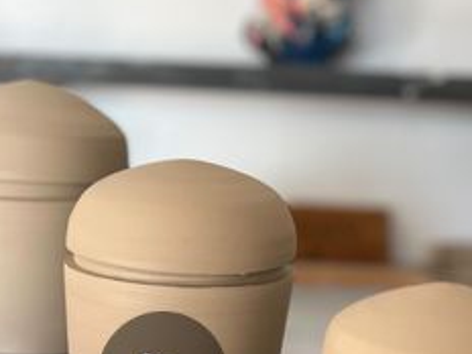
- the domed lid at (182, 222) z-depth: 812 millimeters
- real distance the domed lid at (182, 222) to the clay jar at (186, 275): 28 millimeters
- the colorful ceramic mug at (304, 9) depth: 1608 millimeters
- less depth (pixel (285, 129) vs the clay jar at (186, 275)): the clay jar at (186, 275)
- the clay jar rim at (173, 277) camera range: 816 millimeters
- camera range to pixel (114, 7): 1774 millimeters
